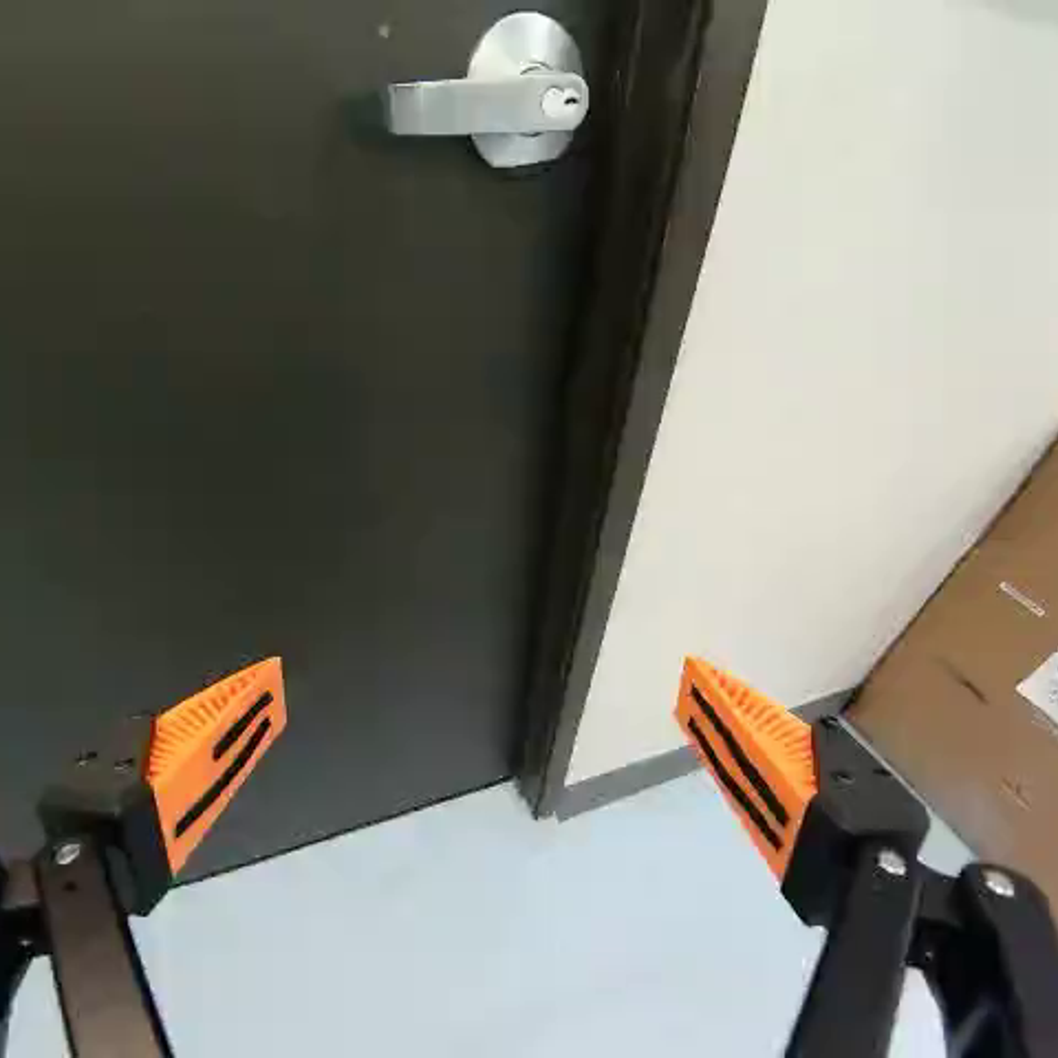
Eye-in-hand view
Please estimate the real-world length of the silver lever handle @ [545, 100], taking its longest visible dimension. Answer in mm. 117 mm
